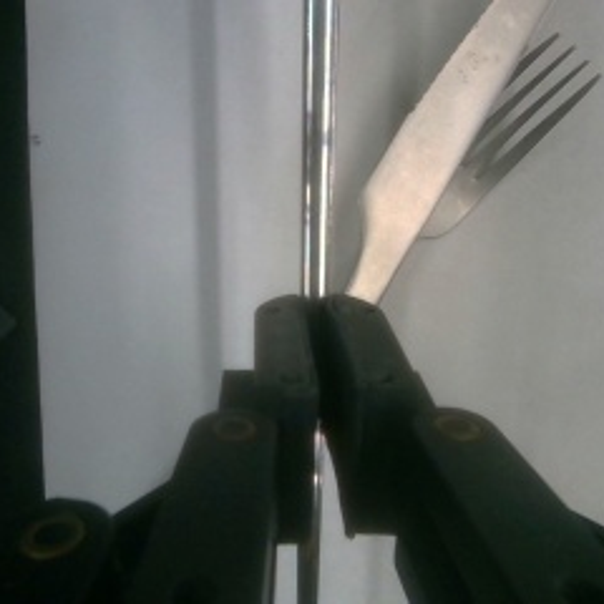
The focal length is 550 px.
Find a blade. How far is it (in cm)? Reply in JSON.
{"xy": [429, 147], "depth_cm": 14.7}
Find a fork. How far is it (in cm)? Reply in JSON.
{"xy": [486, 164], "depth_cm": 16.7}
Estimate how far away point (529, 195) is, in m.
0.170
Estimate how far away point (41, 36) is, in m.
0.155
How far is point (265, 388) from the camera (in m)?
0.073
